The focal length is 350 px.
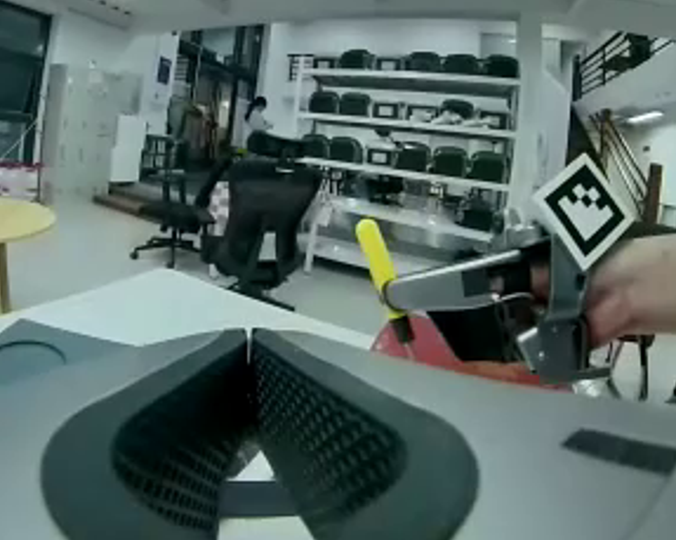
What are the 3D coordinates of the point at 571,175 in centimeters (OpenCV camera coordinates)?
(18.5, -6.1, 26.4)

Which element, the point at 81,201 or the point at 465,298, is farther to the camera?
the point at 81,201

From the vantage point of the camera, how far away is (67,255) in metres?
2.455

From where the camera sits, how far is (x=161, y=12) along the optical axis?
11.630ft

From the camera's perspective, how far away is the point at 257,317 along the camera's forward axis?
678mm

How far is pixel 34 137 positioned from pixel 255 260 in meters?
4.182

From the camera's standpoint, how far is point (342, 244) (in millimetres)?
3843

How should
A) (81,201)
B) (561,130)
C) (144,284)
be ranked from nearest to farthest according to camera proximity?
(144,284) → (81,201) → (561,130)

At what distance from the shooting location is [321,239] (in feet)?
12.709

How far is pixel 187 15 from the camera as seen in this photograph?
355.9 centimetres

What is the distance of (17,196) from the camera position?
299.6cm

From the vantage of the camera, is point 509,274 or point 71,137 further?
point 71,137

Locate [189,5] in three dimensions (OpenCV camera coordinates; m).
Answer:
(-1.761, -3.255, 3.350)

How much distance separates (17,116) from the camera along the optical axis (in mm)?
3107

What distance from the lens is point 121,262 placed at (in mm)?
2634

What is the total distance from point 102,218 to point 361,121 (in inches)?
122.90

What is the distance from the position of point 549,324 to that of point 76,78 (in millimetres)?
5046

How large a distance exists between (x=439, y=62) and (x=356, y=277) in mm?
2114

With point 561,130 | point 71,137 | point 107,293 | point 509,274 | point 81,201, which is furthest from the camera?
point 561,130

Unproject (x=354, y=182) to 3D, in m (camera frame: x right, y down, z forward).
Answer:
(0.274, -1.284, 5.347)

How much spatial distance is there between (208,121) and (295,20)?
234.6 cm

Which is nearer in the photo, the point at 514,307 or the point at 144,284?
the point at 514,307

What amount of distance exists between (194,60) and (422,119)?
376.1cm
